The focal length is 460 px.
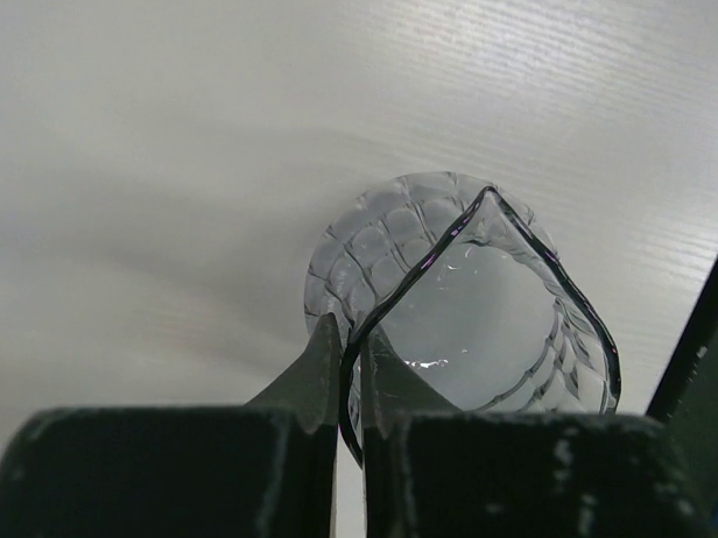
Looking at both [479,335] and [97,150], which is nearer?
[479,335]

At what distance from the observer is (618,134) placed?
8.64 inches

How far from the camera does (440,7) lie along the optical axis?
0.200 m

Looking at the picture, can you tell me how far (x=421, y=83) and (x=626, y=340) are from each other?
0.180 meters

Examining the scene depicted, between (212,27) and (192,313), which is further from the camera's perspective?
(192,313)

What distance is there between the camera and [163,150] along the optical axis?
214 mm

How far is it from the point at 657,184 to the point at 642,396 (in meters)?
0.124

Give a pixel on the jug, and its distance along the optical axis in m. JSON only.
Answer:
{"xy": [473, 302], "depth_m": 0.188}

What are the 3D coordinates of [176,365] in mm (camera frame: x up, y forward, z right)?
(-53, 248, -100)

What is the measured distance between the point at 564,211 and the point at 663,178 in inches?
2.03

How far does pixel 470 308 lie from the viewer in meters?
0.188

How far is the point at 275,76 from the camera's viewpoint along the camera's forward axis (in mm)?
206

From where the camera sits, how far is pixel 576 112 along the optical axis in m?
0.216

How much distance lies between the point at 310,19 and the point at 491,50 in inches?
3.25

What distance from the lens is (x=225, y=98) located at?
0.684ft

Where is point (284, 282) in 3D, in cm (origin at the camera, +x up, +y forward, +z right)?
(-0.7, 23.5, -3.8)

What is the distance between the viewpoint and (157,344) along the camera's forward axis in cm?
24.4
